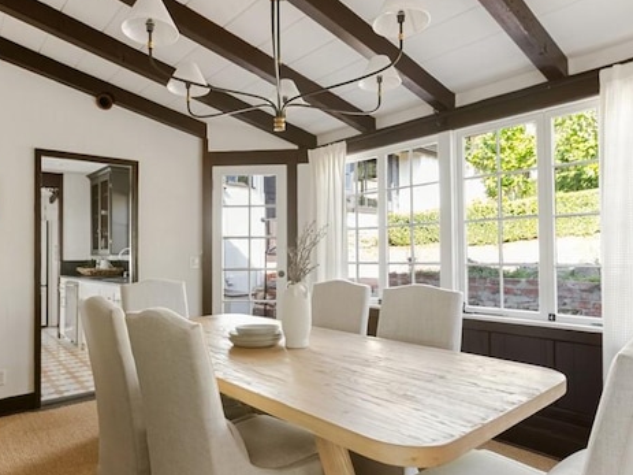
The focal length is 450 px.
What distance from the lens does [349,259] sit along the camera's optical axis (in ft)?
13.7

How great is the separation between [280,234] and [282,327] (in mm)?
2306

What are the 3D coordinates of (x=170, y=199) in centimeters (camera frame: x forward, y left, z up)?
(420, 138, 36)

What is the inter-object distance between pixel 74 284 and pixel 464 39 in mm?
5034

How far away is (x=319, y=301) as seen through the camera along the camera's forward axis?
9.59 ft

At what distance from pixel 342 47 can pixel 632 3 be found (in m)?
1.54

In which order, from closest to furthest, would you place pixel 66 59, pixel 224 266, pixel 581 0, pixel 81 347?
pixel 581 0 < pixel 66 59 < pixel 224 266 < pixel 81 347

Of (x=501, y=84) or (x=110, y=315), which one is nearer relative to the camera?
(x=110, y=315)

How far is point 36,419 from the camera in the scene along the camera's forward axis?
3.16m

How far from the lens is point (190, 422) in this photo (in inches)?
53.8

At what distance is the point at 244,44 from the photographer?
10.0 feet

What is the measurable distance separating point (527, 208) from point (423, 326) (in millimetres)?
1278

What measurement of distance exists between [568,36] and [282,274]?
9.30ft

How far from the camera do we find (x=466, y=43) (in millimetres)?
2841

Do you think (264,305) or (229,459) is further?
(264,305)

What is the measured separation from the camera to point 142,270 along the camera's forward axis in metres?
3.99

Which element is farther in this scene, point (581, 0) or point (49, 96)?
point (49, 96)

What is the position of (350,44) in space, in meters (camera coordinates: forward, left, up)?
(2.71, -0.19, 1.13)

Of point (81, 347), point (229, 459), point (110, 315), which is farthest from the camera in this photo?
point (81, 347)

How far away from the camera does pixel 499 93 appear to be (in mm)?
3174

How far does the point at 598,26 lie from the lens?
2.55m

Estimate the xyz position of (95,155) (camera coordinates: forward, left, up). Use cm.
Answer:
(375, 188, 69)

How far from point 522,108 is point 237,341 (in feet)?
7.73
